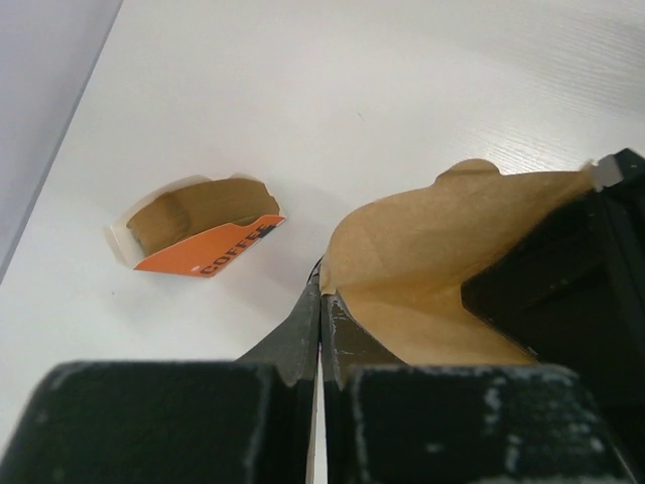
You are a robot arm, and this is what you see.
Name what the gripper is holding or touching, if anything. A brown, paper-like filter
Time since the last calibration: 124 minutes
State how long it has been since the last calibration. 124 minutes
Tell me the distance between point (177, 314) and the coffee filter at (442, 237). I need it in centimeters. Leave out the unit. 43.7
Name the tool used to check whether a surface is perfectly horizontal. A spirit level
Determine the distance from the orange packet at (202, 239) to the white table at (423, 71). I need it in centimeters. Leave out the unit. 31.1
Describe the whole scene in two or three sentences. A dark gripper is over a white surface, with its jaws at a brown, paper-like sheet that curves open. To the left lies an open orange and white container with the word COFFEE on its front and brown paper-like material inside. The rest of the surface is mostly bare.
Verify: the orange packet at (202, 239) has smaller depth from the camera than point (177, 314). Return a boolean. true
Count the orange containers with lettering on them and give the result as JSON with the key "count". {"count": 1}
